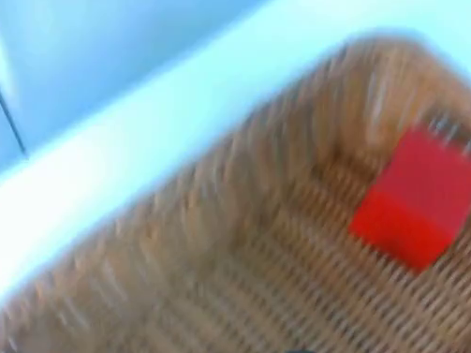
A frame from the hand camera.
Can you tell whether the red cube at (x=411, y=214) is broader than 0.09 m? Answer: no
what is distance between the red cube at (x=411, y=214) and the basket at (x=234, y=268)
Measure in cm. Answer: about 10.2 cm
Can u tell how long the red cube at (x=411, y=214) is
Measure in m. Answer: about 0.068 m
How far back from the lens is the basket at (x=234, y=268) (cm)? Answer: about 32.8 cm
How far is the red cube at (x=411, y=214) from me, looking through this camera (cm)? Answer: about 29.6 cm
